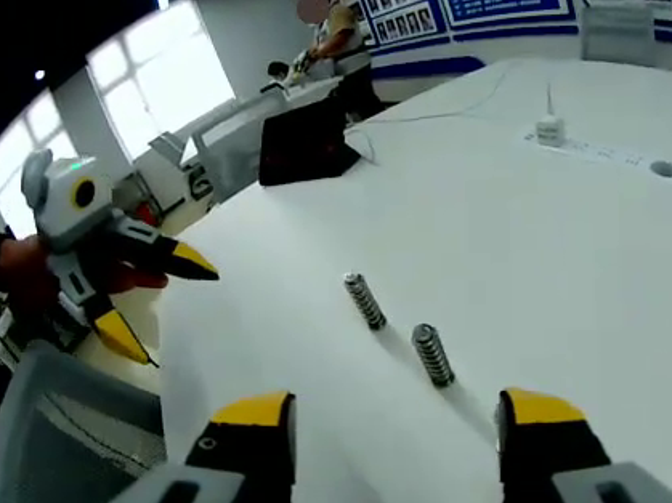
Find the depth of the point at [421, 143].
54.5 centimetres
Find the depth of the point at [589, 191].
27.7 centimetres
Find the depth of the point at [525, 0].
150.4 centimetres
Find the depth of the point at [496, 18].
180.6 centimetres
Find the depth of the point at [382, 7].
274.6 centimetres
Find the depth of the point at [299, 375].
26.8 centimetres
